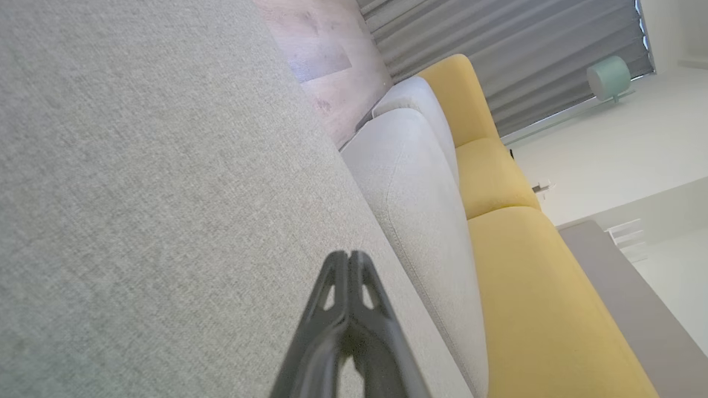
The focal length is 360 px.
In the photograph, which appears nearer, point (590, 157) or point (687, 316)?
point (687, 316)

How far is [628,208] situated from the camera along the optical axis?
1.765 meters

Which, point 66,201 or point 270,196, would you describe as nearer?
point 66,201

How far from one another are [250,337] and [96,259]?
0.243ft

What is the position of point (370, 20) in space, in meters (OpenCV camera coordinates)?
(0.144, -1.611, 3.431)

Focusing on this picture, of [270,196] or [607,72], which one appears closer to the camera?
[270,196]

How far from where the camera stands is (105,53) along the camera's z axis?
0.524ft

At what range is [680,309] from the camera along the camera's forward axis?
141.6 centimetres

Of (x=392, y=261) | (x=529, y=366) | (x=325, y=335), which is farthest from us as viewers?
(x=529, y=366)

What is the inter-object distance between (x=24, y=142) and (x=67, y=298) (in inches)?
2.12

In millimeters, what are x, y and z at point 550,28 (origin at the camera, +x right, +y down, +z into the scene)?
(1660, -1443, 3204)

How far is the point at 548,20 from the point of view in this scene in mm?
3183

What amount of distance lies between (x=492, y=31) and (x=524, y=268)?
275.0 cm

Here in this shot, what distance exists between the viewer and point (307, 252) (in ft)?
0.770

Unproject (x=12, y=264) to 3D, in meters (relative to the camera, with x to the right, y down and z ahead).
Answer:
(-0.100, 0.019, 0.099)

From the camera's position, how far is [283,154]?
0.262 meters

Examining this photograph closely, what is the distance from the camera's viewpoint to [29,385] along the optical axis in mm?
91

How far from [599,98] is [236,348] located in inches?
138.28

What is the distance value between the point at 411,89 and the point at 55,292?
2.071m

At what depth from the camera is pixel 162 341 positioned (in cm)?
12.8

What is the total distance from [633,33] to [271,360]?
13.255 ft

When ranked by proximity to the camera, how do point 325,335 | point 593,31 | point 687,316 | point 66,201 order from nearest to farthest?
point 325,335 → point 66,201 → point 687,316 → point 593,31

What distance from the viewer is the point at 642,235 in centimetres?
175.1
